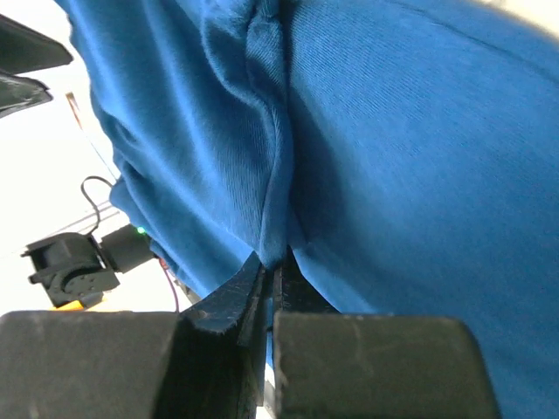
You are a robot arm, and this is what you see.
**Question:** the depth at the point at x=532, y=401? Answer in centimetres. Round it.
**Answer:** 9 centimetres

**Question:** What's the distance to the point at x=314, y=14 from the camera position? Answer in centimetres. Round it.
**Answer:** 9 centimetres

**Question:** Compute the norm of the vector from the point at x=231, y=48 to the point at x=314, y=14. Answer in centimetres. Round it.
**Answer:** 4 centimetres

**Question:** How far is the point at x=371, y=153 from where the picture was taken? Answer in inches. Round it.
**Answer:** 4 inches

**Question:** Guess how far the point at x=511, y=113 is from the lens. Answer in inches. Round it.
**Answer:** 3 inches

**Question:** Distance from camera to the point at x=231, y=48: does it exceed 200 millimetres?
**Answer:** nope

